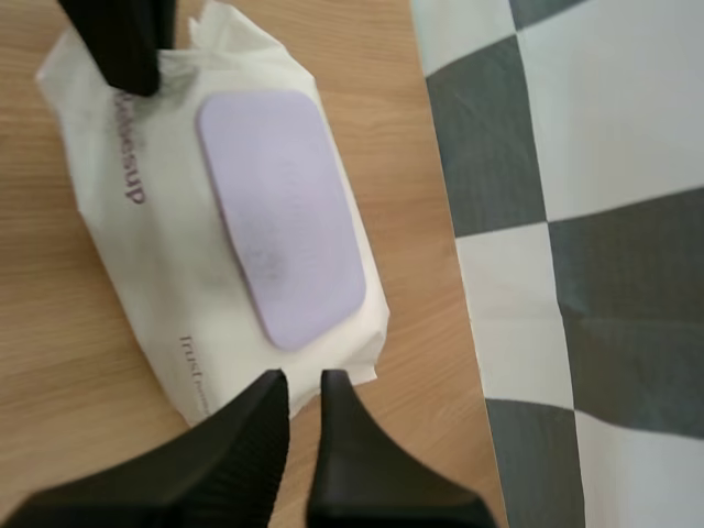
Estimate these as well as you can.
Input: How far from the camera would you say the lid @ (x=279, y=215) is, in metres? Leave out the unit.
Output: 0.191
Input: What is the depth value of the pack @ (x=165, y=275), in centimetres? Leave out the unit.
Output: 17.6
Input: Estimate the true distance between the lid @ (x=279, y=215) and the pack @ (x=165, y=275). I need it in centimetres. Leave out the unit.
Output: 5.4
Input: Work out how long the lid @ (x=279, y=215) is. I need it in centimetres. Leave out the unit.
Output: 11.5
